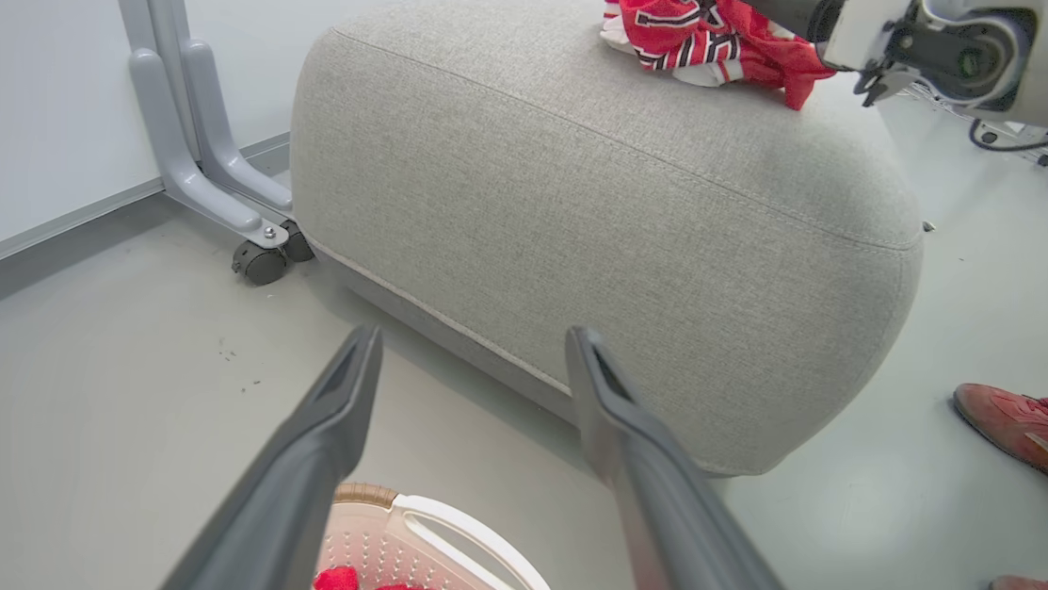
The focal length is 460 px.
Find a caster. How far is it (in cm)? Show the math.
Position in the image: (257, 262)
Edges: (233, 257), (283, 271)
Span in pixels = sqrt((283 - 233)^2 + (271 - 257)^2) = 52 px
True span ≈ 6.2 cm
Distance from the camera = focal length * true span / span in pixels = 460 * 6.2 / 52 = 54.8 cm
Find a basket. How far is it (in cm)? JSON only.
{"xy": [382, 543], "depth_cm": 31.8}
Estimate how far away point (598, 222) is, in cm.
32.7
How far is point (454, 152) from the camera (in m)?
0.361
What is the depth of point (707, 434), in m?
0.367
